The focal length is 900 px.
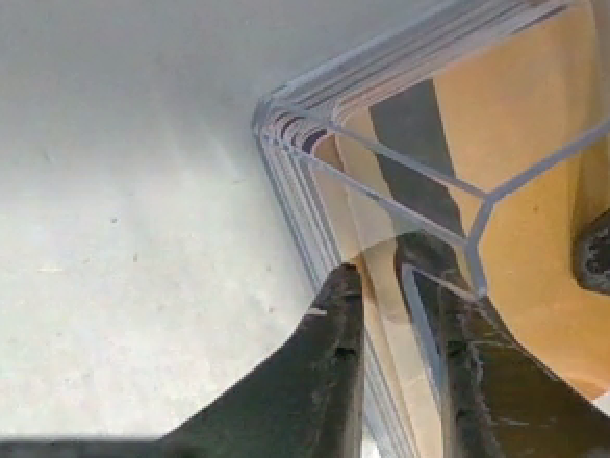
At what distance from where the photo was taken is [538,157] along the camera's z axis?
162 millimetres

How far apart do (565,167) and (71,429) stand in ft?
0.327

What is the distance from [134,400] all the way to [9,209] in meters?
0.042

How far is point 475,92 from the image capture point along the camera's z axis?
15.5cm

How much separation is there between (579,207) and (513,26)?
38 mm

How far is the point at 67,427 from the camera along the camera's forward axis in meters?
0.158

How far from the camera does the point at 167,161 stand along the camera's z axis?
0.496 feet

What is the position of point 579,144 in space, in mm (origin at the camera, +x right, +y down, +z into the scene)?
(53, -16, 167)

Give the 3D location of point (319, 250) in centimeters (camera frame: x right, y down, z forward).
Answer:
(0.3, 0.4, 16.8)

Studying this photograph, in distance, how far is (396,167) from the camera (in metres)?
0.150

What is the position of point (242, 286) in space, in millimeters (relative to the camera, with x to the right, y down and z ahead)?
(-11, 10, 166)

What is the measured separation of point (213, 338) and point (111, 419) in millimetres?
22

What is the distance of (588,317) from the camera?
181mm

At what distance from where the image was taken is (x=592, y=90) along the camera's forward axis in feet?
0.562

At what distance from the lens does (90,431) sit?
0.161 meters

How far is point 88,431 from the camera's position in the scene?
16.1 centimetres

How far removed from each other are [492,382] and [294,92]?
7.8cm

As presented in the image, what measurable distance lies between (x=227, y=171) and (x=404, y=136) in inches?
1.23
